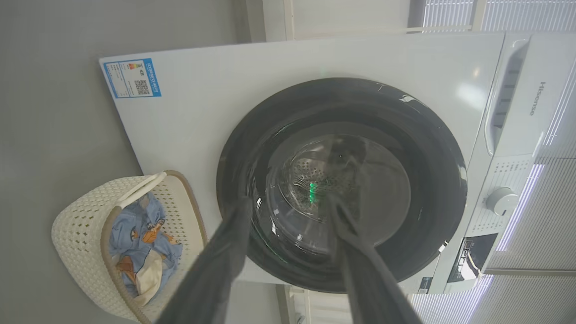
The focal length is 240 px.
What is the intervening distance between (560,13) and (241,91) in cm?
170.7

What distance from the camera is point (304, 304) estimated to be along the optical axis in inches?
81.80

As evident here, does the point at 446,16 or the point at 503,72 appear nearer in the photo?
the point at 503,72

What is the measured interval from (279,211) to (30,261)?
43.6 cm

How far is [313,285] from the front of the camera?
0.559 m

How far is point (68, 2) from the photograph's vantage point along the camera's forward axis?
0.429 metres

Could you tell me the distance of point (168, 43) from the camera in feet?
2.288

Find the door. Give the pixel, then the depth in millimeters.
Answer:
[423, 134], 390 millimeters

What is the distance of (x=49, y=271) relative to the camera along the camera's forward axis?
0.383 m

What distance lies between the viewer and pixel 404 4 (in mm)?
1213

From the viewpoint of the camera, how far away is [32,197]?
369 mm

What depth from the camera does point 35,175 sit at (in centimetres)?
37.4

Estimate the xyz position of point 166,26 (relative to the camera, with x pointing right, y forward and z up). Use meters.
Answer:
(-0.336, 0.692, 0.375)

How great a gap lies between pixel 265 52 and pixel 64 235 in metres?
0.433

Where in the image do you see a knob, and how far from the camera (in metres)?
(500,200), 0.440 metres

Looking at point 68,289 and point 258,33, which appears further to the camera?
point 258,33

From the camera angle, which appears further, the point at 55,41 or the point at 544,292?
the point at 544,292

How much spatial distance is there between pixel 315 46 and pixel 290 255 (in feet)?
1.436

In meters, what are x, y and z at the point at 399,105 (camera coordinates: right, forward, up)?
(0.173, 0.377, 0.087)
